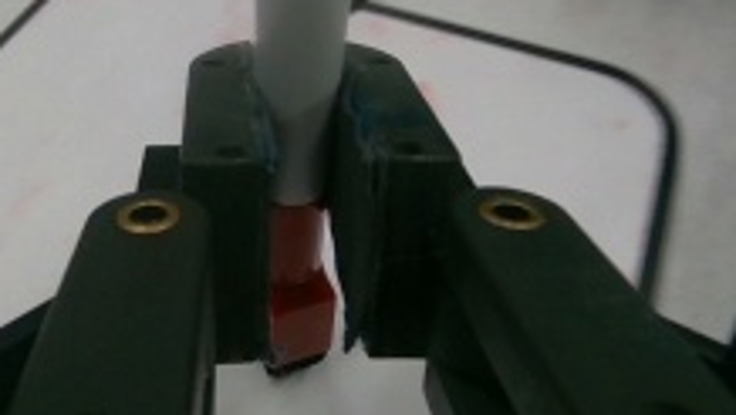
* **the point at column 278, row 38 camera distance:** 8.8 cm
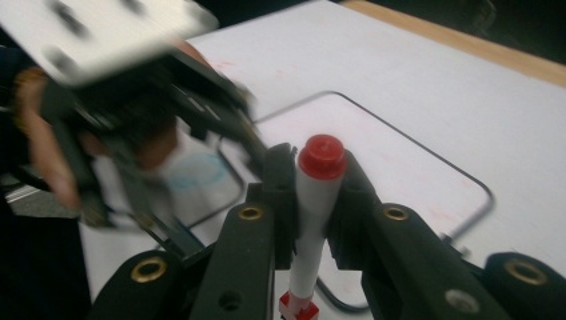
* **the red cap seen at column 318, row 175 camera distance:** 7.4 cm
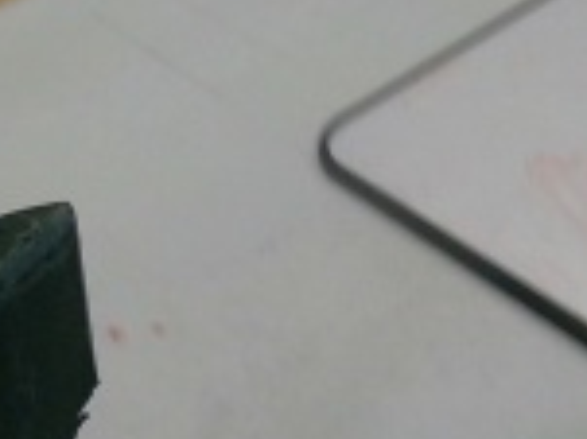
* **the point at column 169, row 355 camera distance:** 21.1 cm
